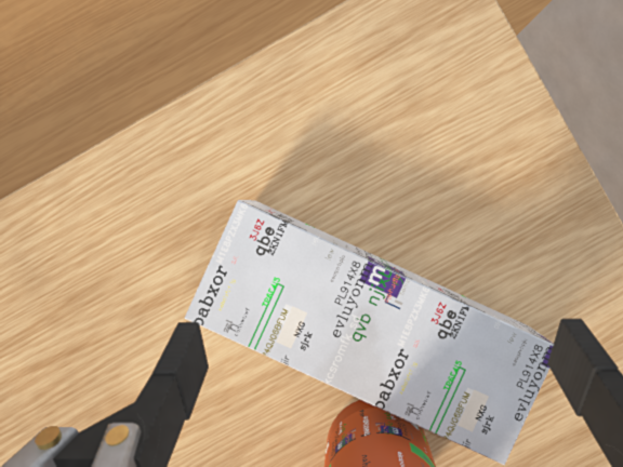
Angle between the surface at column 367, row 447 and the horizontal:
90°
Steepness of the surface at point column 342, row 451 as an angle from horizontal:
90°
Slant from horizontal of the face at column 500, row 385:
0°
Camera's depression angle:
83°
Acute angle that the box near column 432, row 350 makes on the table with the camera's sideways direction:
24°
